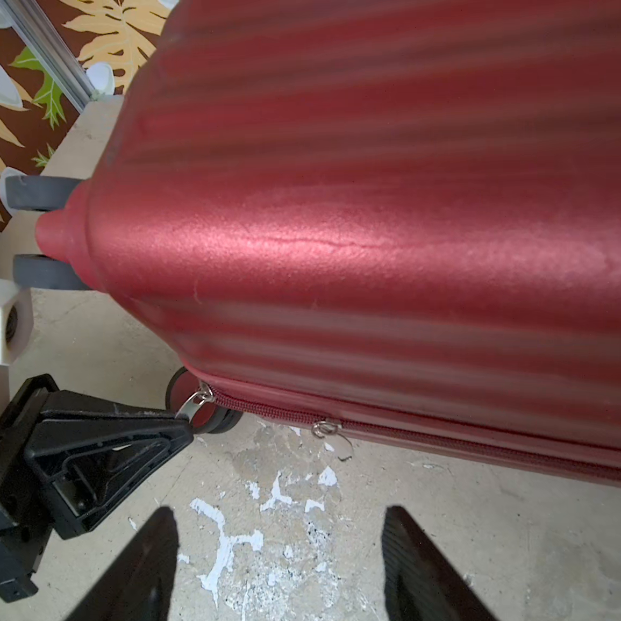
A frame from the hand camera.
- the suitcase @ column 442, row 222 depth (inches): 3
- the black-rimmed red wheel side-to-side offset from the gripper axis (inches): 2 left
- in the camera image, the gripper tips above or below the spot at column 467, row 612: above
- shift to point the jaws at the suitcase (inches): 2 right, 3 up
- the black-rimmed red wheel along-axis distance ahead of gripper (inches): 7
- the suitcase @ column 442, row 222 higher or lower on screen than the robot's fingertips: higher
